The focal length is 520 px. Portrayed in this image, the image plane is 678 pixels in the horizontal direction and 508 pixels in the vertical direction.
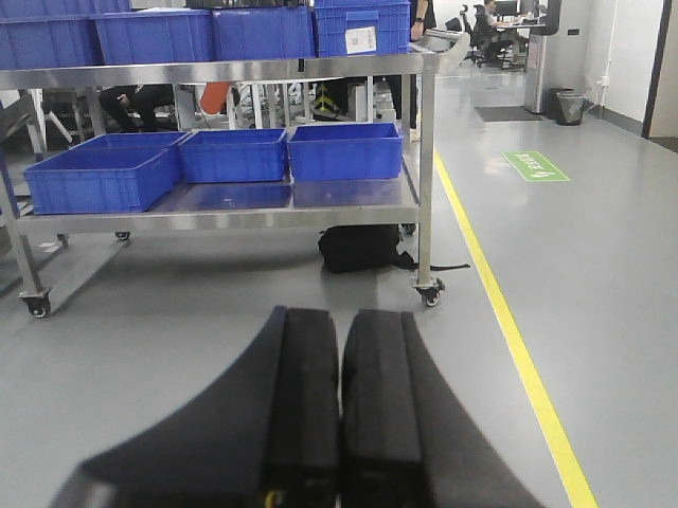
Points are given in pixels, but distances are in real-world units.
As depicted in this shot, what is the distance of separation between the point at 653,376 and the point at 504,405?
1.489 feet

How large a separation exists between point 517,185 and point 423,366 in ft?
10.087

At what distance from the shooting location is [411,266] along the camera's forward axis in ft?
6.965

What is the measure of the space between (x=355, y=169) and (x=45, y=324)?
4.173ft

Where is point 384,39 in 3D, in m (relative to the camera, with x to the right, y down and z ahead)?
(0.191, -0.653, 1.794)

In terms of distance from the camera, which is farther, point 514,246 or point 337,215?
point 514,246

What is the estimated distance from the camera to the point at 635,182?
2910 millimetres

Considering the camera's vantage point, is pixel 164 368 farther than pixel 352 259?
No

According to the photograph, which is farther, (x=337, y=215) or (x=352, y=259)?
(x=352, y=259)

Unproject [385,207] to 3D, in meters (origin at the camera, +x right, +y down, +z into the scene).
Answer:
(0.188, -0.077, 1.722)

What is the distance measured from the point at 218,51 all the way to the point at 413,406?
1829mm

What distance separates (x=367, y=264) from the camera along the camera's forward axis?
2.159m

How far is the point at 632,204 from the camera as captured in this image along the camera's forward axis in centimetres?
263.5

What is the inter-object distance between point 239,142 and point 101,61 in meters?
0.621

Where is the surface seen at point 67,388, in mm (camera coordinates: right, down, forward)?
(-768, 466, 1560)

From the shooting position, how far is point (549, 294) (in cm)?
190.6

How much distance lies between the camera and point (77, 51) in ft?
5.532

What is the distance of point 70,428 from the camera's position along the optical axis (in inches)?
55.63

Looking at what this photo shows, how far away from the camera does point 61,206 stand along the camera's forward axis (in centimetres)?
185.0

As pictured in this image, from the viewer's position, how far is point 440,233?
2.438m

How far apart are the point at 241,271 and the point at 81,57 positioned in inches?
38.40

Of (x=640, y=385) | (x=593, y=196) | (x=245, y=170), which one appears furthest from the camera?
(x=593, y=196)

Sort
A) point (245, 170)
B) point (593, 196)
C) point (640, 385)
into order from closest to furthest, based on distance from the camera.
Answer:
1. point (640, 385)
2. point (245, 170)
3. point (593, 196)
